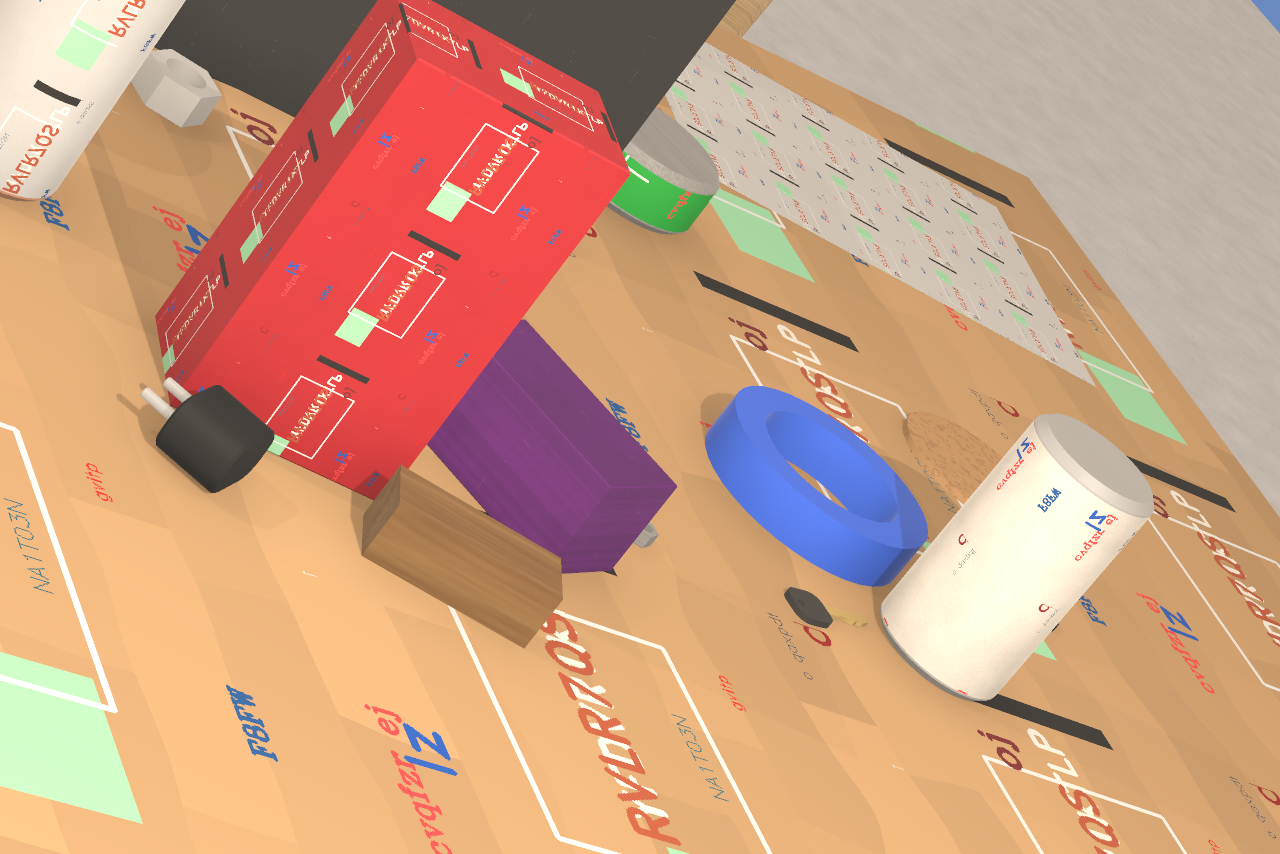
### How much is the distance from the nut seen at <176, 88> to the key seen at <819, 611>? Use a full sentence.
The distance from the nut seen at <176, 88> to the key seen at <819, 611> is 0.36 metres.

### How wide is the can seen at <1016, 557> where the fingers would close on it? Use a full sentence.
To fit around the can seen at <1016, 557>, the fingers should spread 0.07 metres.

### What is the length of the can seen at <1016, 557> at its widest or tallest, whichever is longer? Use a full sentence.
The physical length of the can seen at <1016, 557> comes to roughly 0.13 metres.

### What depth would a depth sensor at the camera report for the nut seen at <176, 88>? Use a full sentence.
In this image, the depth of the nut seen at <176, 88> is roughly 1.55 metres.

